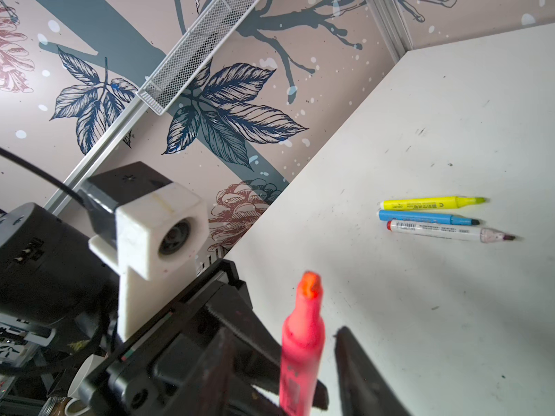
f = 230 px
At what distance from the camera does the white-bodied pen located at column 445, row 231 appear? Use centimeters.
26.8

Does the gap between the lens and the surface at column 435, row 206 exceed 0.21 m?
yes

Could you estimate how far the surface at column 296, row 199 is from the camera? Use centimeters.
55.6

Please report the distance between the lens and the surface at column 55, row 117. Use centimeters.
49.6

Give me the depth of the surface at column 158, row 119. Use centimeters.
54.7

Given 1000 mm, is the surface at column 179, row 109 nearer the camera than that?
yes

